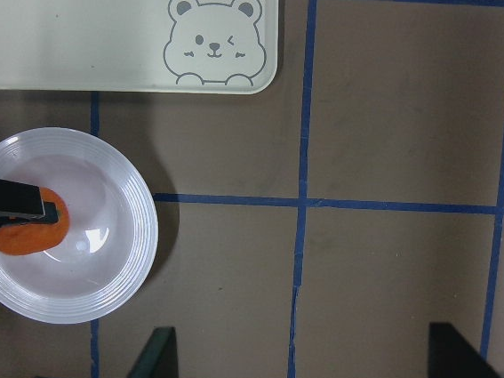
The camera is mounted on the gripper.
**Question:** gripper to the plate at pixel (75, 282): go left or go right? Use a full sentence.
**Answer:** In this image, the plate at pixel (75, 282) sits on the gripper's left.

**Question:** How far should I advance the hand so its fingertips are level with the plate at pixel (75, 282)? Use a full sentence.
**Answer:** The axial distance from the jaws to the plate at pixel (75, 282) is 317mm.

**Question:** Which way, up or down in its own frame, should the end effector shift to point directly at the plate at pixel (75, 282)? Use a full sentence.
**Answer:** In the end effector's frame, the vertical direction toward the plate at pixel (75, 282) is down.

